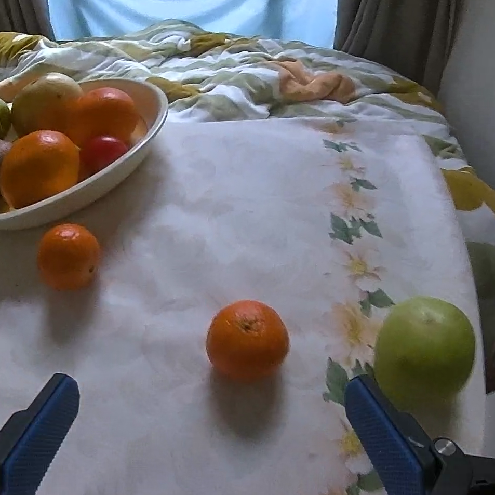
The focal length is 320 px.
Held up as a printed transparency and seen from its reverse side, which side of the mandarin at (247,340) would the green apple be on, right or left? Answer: Left.
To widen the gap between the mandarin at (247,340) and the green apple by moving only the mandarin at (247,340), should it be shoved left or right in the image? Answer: Left.
